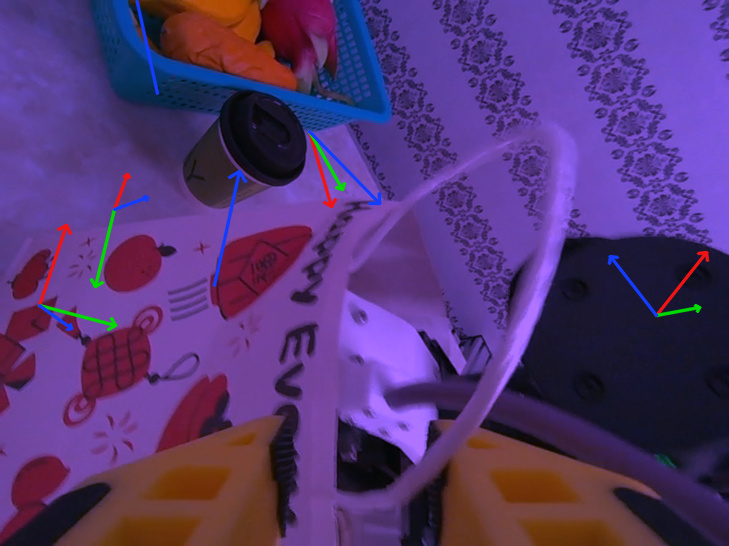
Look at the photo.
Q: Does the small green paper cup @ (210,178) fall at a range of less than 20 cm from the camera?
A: no
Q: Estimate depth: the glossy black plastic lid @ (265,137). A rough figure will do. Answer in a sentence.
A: The picture puts the glossy black plastic lid @ (265,137) at a depth of 38 cm.
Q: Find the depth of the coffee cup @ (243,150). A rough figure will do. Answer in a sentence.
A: The depth of the coffee cup @ (243,150) is 37 cm.
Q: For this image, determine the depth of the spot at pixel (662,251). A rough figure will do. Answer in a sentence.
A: In camera coordinates, the spot at pixel (662,251) has a depth of 12 cm.
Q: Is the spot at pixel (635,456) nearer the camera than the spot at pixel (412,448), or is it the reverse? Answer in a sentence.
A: The spot at pixel (635,456) and the spot at pixel (412,448) differ in depth, and the closer of them is the spot at pixel (635,456).
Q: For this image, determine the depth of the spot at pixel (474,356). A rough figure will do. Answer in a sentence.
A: The distance from the camera to the spot at pixel (474,356) is 79 cm.
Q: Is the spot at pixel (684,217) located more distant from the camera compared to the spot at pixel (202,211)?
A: yes
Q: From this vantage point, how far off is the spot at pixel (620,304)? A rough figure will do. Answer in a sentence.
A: The camera is separated from the spot at pixel (620,304) by 12 cm.
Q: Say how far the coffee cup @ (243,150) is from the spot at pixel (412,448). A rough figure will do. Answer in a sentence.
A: Taking depth into account, the coffee cup @ (243,150) and the spot at pixel (412,448) are 29 cm apart.
